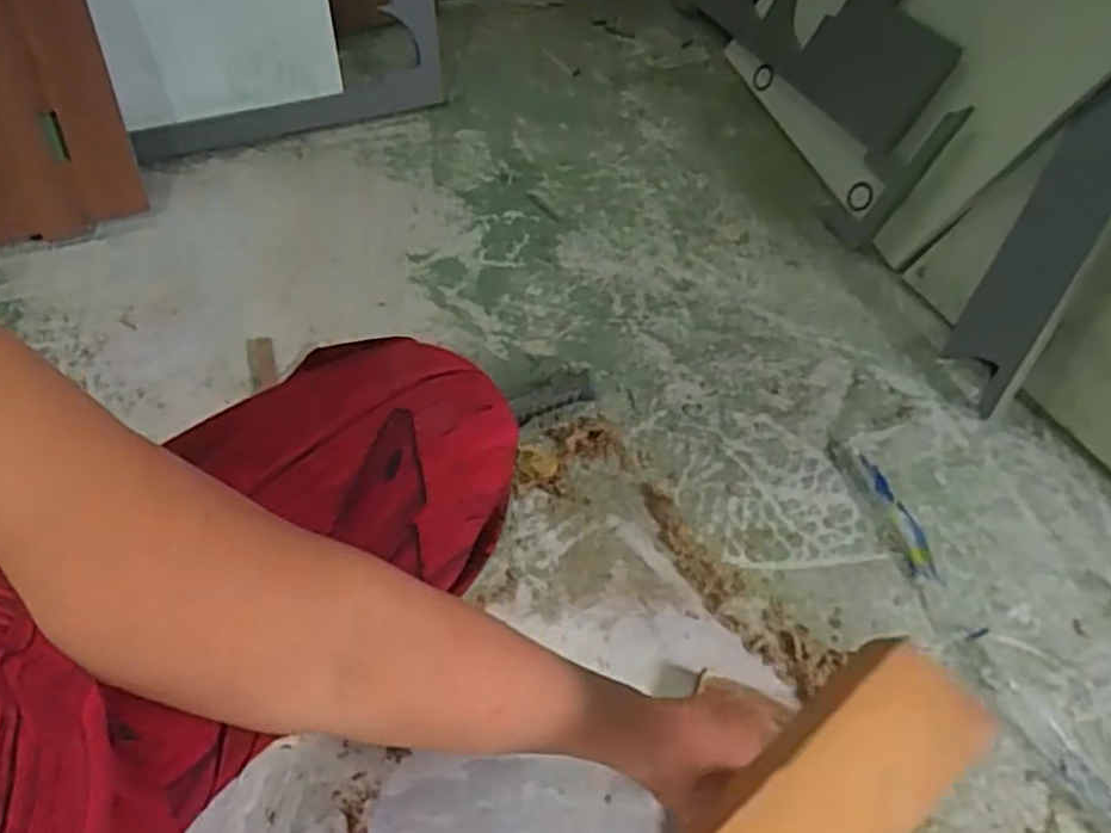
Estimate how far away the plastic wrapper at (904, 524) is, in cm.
75.9
